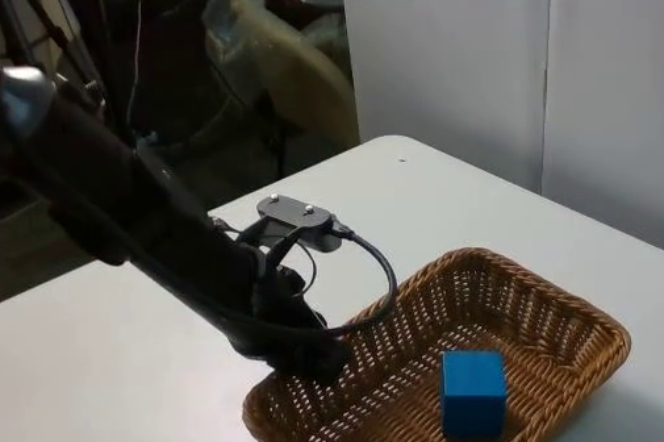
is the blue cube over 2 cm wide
yes

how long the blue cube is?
approximately 7.3 cm

